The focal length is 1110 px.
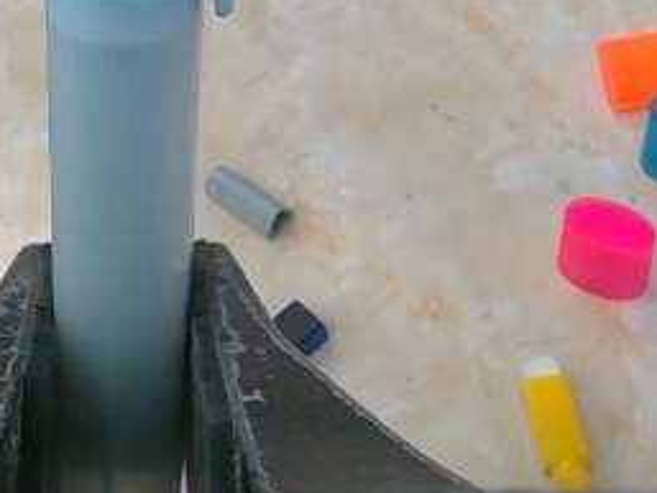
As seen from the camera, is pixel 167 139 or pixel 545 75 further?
pixel 545 75

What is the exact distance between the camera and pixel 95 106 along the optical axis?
3.87 inches

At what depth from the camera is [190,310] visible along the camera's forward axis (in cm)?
12.0

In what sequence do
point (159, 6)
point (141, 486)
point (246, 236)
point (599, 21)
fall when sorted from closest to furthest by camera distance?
point (159, 6) → point (141, 486) → point (246, 236) → point (599, 21)

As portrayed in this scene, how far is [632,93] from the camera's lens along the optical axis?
0.37 meters

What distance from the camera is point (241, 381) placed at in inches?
3.89

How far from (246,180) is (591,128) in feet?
0.38

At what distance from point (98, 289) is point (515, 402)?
0.805ft

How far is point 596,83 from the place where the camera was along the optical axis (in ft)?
1.27

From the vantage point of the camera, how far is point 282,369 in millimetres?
103

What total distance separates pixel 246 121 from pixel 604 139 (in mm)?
121

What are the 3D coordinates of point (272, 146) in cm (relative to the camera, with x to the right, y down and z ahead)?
(-2.1, -3.5, 39.1)

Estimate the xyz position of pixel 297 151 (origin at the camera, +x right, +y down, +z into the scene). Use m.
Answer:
(-0.012, -0.033, 0.388)

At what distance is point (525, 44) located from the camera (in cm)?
39.9

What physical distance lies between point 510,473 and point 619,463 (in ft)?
0.10

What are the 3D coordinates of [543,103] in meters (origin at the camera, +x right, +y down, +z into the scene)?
(0.071, -0.049, 0.387)

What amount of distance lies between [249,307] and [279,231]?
0.25m

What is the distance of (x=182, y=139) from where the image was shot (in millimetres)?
104

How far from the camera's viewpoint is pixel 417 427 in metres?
0.34

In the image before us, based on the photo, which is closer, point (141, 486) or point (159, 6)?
point (159, 6)

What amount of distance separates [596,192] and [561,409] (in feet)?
0.26

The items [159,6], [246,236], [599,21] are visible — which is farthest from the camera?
[599,21]

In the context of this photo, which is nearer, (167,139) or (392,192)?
(167,139)
